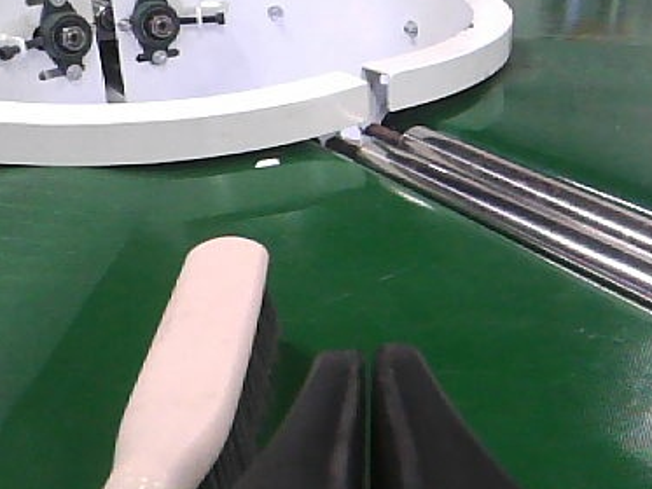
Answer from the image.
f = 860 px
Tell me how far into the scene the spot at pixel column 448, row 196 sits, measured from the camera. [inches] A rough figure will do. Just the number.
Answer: 22
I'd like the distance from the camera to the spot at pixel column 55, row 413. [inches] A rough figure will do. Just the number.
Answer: 15
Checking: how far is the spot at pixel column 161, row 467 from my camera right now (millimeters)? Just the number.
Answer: 258
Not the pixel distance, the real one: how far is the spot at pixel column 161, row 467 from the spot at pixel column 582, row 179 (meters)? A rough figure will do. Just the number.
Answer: 0.41
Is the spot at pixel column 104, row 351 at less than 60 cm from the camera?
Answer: Yes
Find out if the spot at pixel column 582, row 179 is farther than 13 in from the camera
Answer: Yes
